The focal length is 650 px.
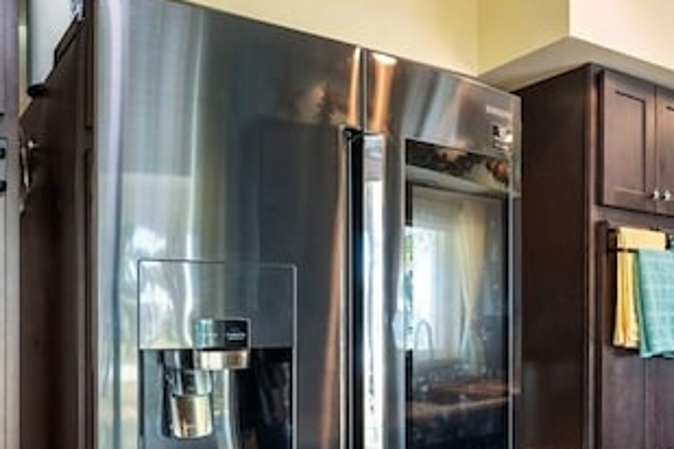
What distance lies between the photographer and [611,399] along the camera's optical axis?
227cm

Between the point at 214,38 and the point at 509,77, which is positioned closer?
the point at 214,38

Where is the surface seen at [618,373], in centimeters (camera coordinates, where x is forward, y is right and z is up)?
(230, 95, -52)

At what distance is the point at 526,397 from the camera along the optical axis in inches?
94.9

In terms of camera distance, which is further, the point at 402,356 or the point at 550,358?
the point at 550,358

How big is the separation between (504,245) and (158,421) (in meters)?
1.01

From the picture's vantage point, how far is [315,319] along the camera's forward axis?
1.28 meters

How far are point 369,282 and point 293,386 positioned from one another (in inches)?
10.9

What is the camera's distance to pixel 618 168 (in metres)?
2.40

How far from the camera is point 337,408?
1285 mm

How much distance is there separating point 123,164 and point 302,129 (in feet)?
1.23

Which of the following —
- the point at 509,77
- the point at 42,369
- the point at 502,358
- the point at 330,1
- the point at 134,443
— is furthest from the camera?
the point at 509,77

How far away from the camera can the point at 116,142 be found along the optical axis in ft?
3.62

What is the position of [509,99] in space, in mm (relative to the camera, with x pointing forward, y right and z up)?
(1756, 424, 306)

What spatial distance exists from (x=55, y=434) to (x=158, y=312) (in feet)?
1.20

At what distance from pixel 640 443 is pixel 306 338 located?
1.65 m

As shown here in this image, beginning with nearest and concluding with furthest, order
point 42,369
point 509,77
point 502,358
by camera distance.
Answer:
point 42,369, point 502,358, point 509,77

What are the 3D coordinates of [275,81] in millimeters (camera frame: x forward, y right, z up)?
(1294, -124, 271)

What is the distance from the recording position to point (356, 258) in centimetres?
136

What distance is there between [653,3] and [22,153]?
7.00 feet

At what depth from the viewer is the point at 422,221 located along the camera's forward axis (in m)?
1.50

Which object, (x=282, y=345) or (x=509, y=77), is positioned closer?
(x=282, y=345)

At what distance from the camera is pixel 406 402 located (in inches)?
54.8
